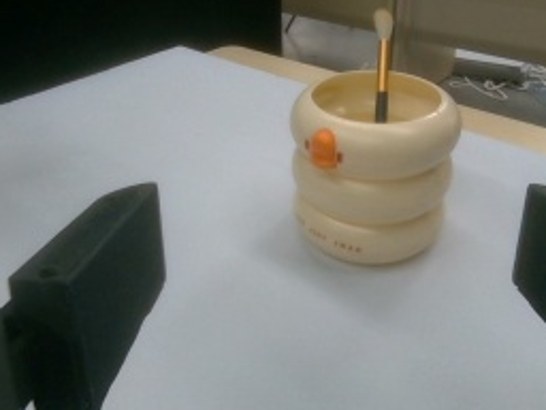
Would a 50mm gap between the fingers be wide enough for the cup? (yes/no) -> no
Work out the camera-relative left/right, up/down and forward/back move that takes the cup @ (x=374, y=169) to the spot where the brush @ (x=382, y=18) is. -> right: 14mm; up: 100mm; forward: 51mm
